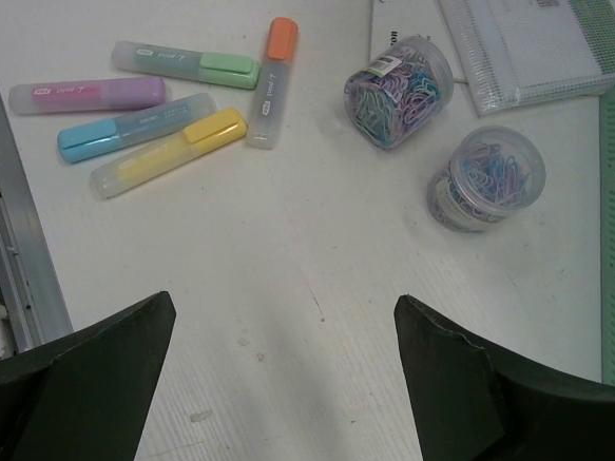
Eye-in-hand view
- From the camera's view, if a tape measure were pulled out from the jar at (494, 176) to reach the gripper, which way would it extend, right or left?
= left
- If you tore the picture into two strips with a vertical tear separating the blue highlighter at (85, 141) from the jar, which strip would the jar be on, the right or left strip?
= right
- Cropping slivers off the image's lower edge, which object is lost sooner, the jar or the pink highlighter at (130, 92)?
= the jar
